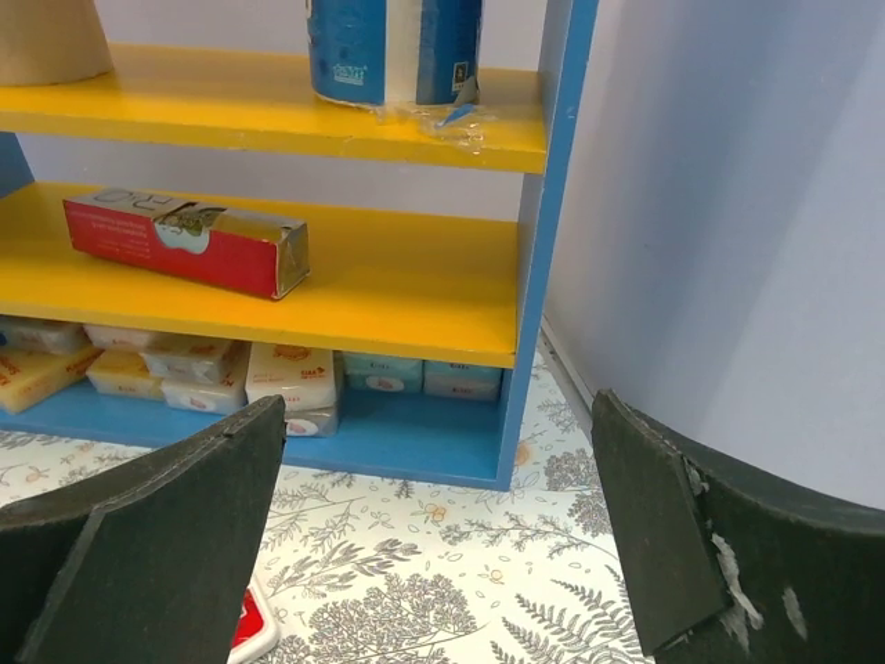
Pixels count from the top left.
the red box at (250, 252) length (cm)	19.1
true width of the red box at (250, 252) (cm)	5.8
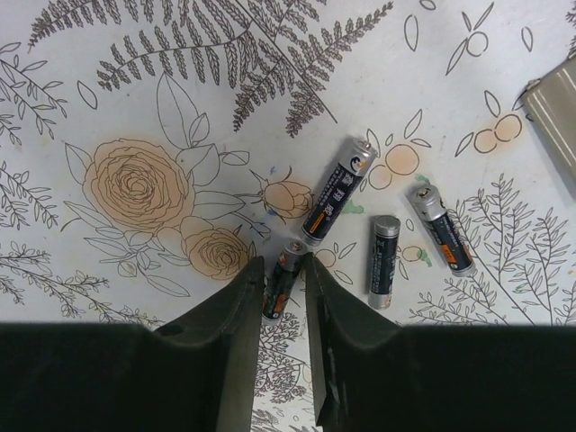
the battery at (358, 157) length (cm)	4.3
